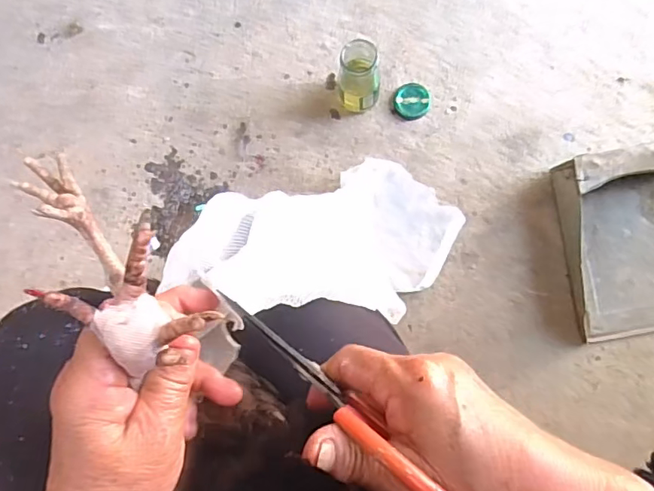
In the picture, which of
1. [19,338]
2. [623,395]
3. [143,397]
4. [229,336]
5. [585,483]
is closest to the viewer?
[585,483]

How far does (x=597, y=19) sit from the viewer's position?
800 millimetres

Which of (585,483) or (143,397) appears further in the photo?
(143,397)

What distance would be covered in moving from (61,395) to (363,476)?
14.0 cm

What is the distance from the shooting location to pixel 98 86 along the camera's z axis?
2.633 ft

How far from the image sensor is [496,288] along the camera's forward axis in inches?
30.46

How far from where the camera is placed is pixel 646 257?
754 mm

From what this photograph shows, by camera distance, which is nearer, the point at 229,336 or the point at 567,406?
the point at 229,336

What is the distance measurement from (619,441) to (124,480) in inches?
28.33

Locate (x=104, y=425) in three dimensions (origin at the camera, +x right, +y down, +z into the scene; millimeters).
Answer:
(-100, 80, 227)

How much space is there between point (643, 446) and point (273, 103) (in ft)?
2.306

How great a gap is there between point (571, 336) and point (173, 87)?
0.700m

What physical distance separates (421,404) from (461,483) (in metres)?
0.035

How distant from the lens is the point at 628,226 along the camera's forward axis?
2.503 feet

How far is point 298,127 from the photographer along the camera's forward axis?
793 millimetres

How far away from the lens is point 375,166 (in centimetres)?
78.2

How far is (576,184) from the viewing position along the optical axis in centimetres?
70.8

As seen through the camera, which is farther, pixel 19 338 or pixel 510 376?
pixel 510 376

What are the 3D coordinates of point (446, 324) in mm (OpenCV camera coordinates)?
(172, 114, 761)

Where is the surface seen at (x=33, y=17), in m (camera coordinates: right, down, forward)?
(-0.475, -0.369, 0.813)

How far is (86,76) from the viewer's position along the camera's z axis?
80.6 cm

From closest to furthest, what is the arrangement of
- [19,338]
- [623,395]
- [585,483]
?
[585,483] → [19,338] → [623,395]

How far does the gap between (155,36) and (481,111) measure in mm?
521
